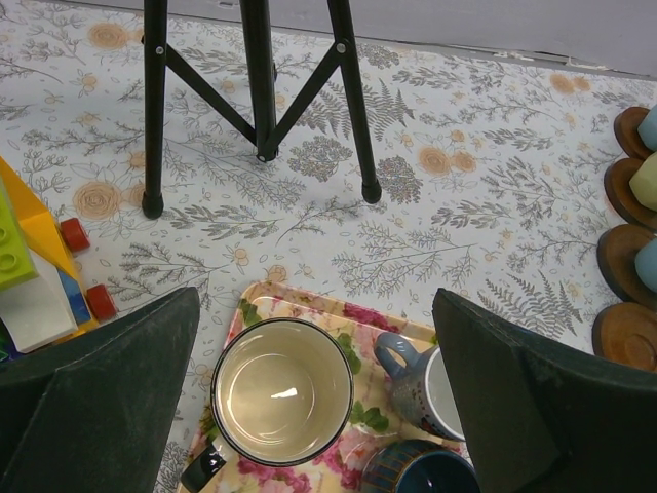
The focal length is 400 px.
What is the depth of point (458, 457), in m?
0.28
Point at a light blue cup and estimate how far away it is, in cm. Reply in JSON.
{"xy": [647, 257], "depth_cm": 45.3}
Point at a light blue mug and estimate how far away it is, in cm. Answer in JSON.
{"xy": [421, 395], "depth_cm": 27.3}
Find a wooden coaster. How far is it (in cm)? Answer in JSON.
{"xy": [619, 245], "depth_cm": 47.7}
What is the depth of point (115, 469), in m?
0.09
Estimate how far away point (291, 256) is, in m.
0.38
